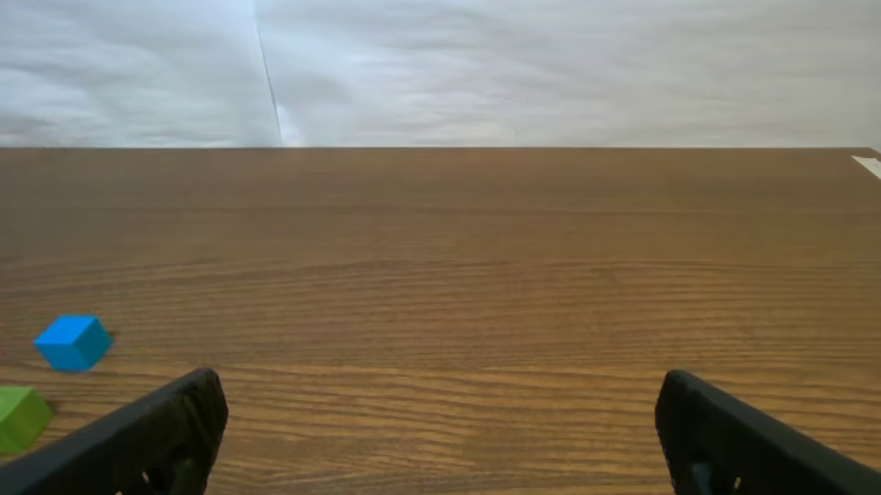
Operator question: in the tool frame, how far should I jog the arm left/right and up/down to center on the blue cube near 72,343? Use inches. Left by 9.6 inches, then down by 4.7 inches.
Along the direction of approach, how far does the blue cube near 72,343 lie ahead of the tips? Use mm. 153 millimeters.
